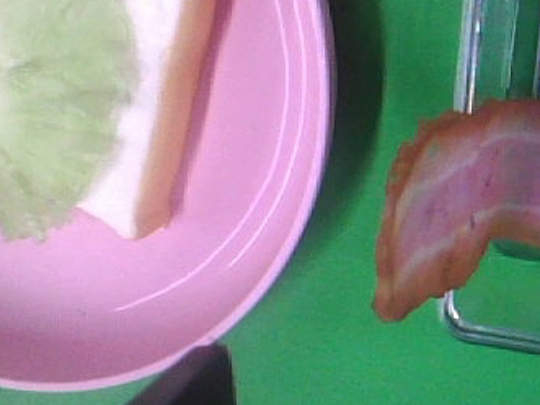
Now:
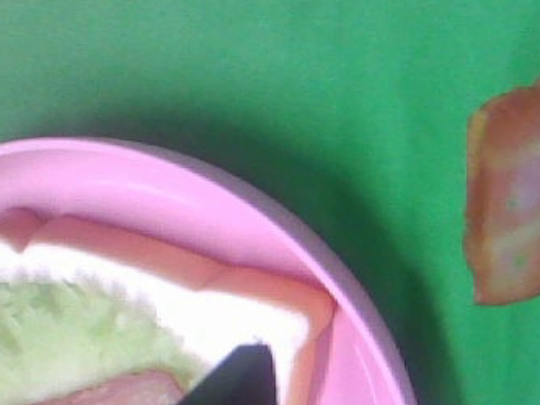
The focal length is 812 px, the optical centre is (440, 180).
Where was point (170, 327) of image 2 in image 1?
out of view
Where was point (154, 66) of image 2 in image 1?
out of view
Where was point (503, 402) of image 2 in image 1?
[426, 33]
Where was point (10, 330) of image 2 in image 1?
out of view
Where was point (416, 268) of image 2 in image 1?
out of view
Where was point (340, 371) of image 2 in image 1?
out of view
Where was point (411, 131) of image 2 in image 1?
out of view
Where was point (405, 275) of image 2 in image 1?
out of view
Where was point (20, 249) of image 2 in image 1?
out of view
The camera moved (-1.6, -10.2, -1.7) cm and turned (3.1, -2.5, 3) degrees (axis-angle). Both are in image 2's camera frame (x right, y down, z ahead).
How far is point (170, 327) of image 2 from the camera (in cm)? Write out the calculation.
In image 1: out of view, so can't triangulate
Depth by eye ~ 24.8 cm
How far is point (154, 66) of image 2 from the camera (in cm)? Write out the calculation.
In image 1: out of view, so can't triangulate
Depth by eye ~ 26.6 cm
